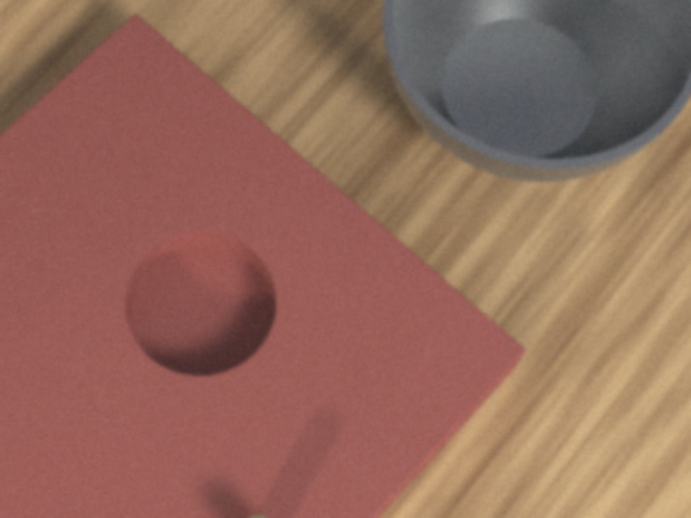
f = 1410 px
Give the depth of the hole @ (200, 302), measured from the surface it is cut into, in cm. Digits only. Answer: 1.2
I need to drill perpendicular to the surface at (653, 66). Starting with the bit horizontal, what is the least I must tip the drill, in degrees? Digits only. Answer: 26
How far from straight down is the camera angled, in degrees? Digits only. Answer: 19
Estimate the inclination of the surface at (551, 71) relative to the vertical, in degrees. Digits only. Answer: 90
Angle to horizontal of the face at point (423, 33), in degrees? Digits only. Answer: 58
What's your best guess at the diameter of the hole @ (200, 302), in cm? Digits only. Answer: 4.1
